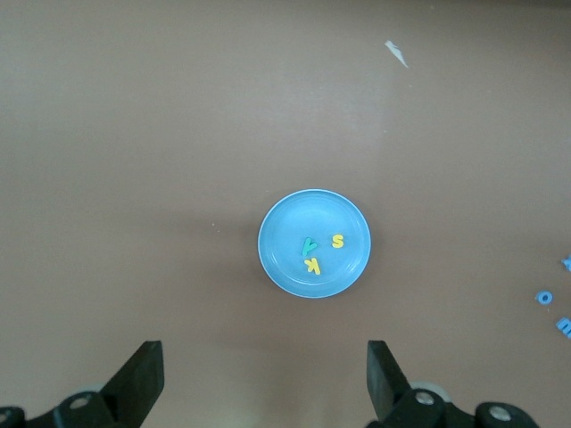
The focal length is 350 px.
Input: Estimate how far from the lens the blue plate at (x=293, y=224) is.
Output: Roughly 62.2 cm
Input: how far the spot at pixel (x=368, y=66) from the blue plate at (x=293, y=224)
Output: Roughly 29.6 cm
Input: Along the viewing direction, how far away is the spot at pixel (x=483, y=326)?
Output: Roughly 65.4 cm
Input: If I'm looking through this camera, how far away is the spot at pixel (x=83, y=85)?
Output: Roughly 59.3 cm
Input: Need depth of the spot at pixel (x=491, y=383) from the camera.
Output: Roughly 67.5 cm
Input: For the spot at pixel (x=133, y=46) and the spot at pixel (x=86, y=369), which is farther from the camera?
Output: The spot at pixel (x=86, y=369)
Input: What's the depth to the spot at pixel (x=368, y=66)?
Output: Roughly 57.6 cm
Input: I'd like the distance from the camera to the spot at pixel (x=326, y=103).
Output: Roughly 58.8 cm
